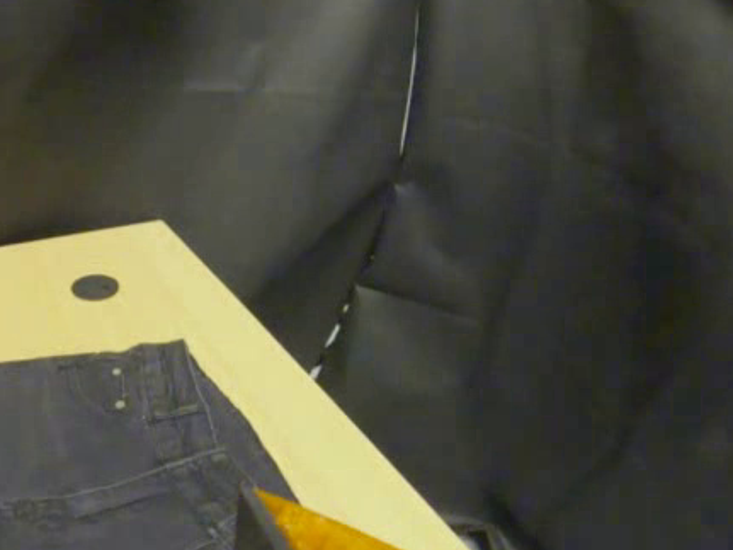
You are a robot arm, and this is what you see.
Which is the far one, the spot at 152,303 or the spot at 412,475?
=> the spot at 412,475
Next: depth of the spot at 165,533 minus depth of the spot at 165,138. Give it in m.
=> about -0.375 m
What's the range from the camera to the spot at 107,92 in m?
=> about 0.559 m
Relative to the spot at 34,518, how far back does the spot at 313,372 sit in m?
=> about 0.862 m
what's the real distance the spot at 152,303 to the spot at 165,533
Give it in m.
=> about 0.316 m
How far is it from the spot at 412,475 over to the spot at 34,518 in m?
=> about 0.946 m
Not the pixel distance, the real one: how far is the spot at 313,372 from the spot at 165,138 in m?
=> about 0.647 m
